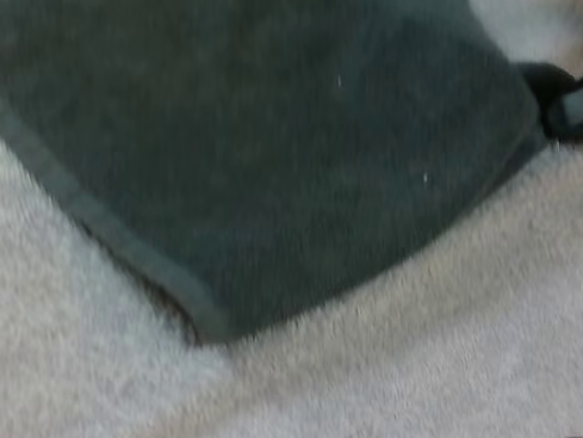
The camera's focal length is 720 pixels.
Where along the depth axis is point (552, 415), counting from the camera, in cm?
Approx. 35.3cm.
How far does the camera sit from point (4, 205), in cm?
Approx. 30.2cm.
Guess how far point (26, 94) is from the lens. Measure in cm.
Approx. 32.8cm.
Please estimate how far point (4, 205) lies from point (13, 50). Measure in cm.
Approx. 7.6cm.
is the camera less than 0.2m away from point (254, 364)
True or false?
False.
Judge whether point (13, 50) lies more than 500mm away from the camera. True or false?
False.
